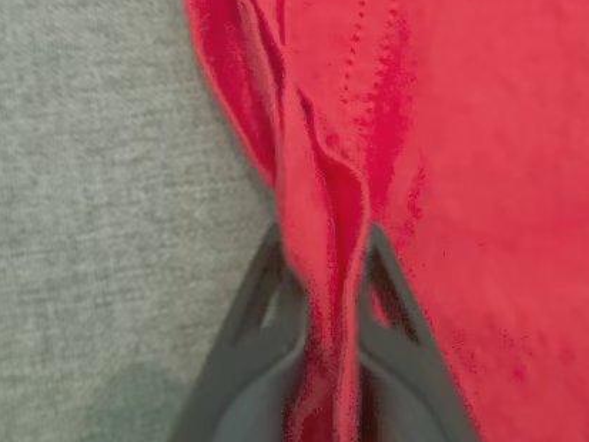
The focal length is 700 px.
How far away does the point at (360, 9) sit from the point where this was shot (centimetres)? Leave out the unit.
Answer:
11.1
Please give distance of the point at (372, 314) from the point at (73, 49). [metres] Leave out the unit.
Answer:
0.061
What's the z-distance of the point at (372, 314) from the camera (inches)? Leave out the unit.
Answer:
3.3
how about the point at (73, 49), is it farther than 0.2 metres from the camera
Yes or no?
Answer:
No.
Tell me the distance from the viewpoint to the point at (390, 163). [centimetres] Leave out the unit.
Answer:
10.5
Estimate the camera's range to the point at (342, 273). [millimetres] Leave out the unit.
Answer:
89
